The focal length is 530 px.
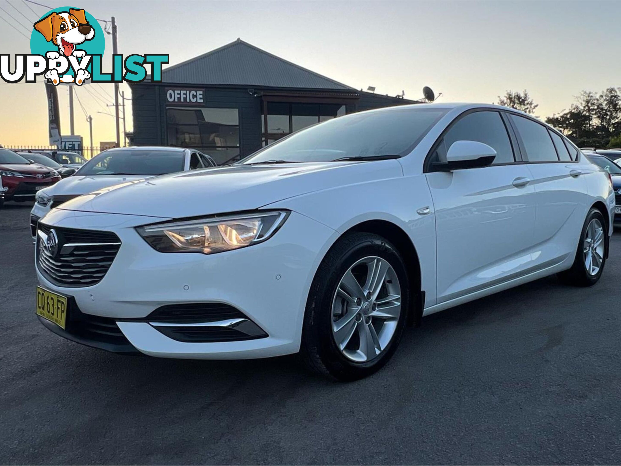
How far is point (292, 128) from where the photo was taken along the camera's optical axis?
21.0 meters

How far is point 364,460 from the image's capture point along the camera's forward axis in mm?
2093

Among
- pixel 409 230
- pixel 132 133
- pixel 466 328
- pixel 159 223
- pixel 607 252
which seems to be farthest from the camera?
pixel 132 133

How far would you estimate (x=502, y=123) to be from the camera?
13.1 ft

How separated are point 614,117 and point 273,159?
56.5m

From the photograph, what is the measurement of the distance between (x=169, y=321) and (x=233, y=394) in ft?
1.85

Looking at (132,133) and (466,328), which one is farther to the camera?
(132,133)

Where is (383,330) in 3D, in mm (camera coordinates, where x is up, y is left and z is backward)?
(-536, -402, -2929)

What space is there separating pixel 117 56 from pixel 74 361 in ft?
67.0

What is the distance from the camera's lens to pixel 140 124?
64.5 feet

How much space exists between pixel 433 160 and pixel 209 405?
6.20 feet

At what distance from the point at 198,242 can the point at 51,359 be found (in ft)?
5.09

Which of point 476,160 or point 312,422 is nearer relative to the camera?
point 312,422

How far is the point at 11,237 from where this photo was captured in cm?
868

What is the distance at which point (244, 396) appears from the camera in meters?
2.64

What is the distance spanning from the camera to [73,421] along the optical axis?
2.46 metres

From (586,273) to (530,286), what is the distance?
1.62 feet

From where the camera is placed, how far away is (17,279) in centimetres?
553

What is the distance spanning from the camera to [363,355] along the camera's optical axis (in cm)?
278

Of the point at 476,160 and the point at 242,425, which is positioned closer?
the point at 242,425

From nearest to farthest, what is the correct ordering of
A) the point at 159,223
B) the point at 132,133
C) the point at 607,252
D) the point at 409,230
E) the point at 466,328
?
the point at 159,223 < the point at 409,230 < the point at 466,328 < the point at 607,252 < the point at 132,133

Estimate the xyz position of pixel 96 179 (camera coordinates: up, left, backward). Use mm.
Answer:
(658, 2649, -6712)

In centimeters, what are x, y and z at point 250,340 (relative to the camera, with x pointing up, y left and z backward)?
(-48, 27, -240)
